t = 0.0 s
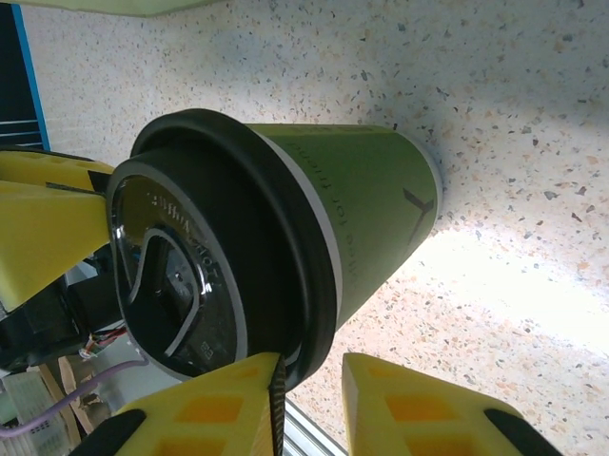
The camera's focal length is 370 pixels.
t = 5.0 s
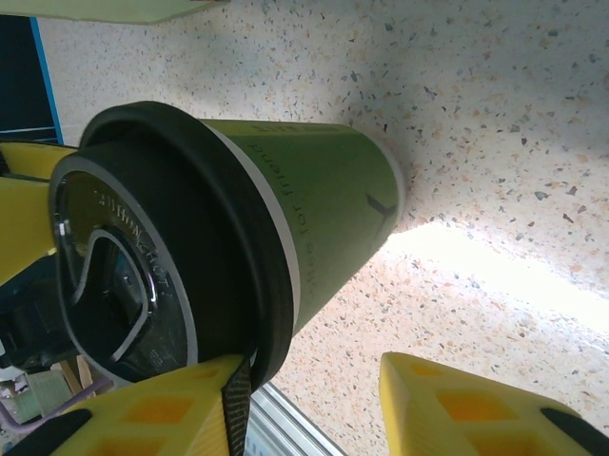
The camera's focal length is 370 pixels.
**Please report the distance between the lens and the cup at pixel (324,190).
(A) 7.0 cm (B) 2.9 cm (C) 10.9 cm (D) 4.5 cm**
C

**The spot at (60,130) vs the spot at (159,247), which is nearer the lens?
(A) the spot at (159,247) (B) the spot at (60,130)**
A

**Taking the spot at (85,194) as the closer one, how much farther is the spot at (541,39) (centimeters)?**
2.4 cm

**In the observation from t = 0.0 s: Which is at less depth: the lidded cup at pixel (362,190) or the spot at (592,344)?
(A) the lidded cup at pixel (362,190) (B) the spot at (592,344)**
A

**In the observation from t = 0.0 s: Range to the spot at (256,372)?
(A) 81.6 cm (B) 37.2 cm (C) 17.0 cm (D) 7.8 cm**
D

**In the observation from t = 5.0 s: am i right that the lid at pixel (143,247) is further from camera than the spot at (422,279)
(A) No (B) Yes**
A

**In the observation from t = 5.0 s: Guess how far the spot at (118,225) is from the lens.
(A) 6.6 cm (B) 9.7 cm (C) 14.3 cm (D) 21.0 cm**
B

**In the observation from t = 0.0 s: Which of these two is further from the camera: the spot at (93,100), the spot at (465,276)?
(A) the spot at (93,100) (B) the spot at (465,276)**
A

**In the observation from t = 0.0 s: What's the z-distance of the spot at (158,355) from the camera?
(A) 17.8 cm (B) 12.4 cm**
B

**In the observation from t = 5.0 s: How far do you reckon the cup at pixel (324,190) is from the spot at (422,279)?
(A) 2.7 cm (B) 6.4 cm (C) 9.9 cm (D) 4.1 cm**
C

